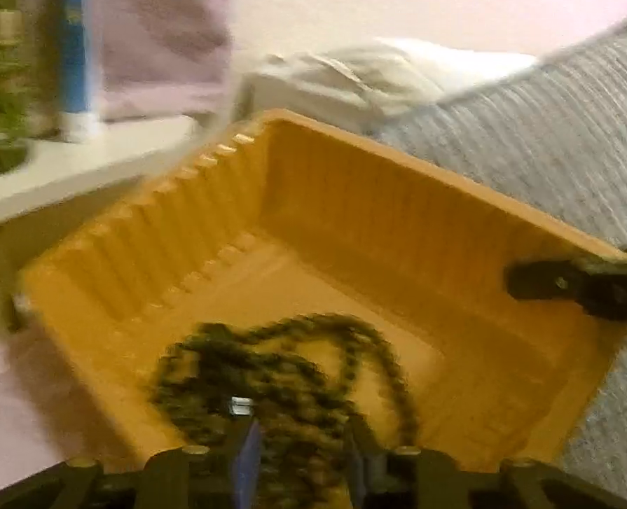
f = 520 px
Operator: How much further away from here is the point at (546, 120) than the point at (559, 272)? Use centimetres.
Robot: 14.3
